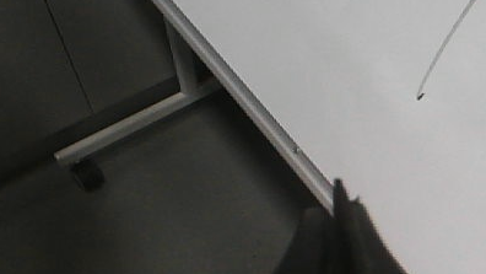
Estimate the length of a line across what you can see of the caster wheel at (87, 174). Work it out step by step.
Real span ≈ 6.8 cm
Opposite edges: (79, 162), (96, 188)
Span in the image = √((96 - 79)² + (188 - 162)²) = 31 px
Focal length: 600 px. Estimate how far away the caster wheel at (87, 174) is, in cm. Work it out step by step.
Distance from the camera = focal length × real span / span in the image = 600 × 6.8 / 31 = 131.6 cm
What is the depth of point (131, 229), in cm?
123.6
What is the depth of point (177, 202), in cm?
127.8
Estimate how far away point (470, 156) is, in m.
0.38
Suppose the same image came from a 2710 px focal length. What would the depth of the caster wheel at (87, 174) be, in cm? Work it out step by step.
Distance from the camera = focal length × real span / span in the image = 2710 × 6.8 / 31 = 594.5 cm
